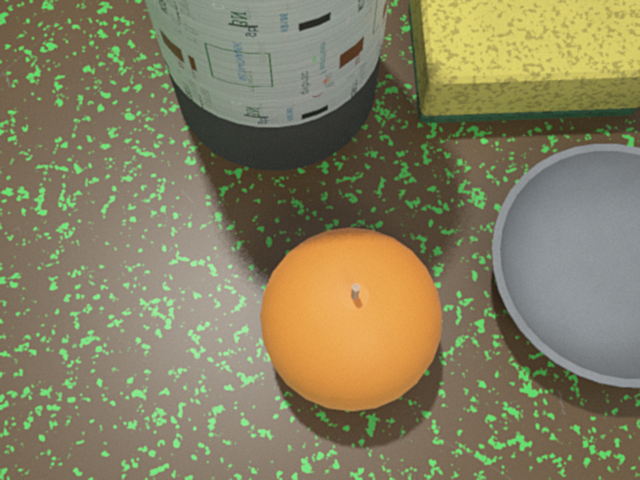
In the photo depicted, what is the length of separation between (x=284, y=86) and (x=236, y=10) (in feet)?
0.15

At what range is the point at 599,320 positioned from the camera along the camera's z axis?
1.058 feet

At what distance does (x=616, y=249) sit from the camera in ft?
1.09

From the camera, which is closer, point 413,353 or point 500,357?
point 413,353

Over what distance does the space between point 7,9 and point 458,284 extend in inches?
9.26

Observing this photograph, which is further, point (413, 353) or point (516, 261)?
point (516, 261)

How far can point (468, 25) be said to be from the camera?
0.33m

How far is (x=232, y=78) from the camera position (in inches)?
10.97

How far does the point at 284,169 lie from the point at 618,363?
15.3 cm

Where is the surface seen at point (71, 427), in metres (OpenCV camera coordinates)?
(-0.094, 0.071, 0.312)

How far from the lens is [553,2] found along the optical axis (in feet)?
1.09

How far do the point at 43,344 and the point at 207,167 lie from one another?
97 mm

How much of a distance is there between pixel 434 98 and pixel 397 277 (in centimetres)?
9.4

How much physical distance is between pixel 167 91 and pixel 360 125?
0.09 meters

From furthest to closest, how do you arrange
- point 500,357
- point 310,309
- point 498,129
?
point 498,129 → point 500,357 → point 310,309

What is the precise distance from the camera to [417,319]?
0.27 metres

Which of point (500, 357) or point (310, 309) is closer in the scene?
point (310, 309)

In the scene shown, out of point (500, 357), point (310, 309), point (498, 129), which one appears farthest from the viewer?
point (498, 129)

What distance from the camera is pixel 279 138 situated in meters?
0.32

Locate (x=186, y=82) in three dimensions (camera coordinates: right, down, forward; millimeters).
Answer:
(-49, -58, 302)

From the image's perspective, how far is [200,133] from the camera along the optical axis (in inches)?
13.45

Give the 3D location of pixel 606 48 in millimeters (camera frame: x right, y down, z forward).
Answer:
(113, -76, 326)

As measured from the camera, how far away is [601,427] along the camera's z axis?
1.027ft
